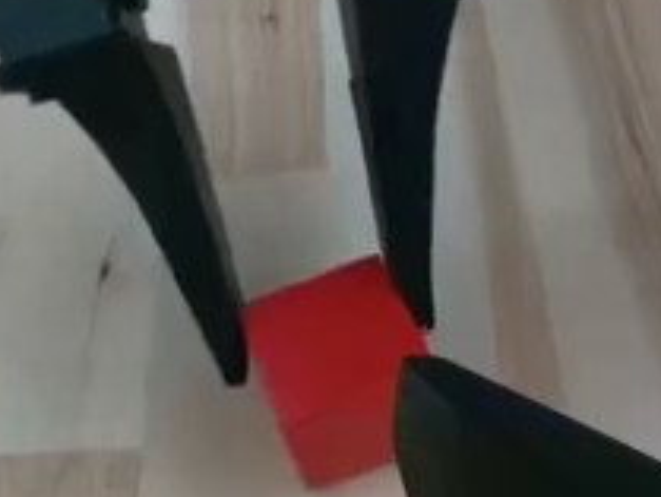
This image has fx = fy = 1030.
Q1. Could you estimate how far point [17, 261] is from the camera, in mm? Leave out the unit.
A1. 259

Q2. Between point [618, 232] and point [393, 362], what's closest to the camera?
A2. point [393, 362]

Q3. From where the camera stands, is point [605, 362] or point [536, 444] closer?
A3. point [536, 444]

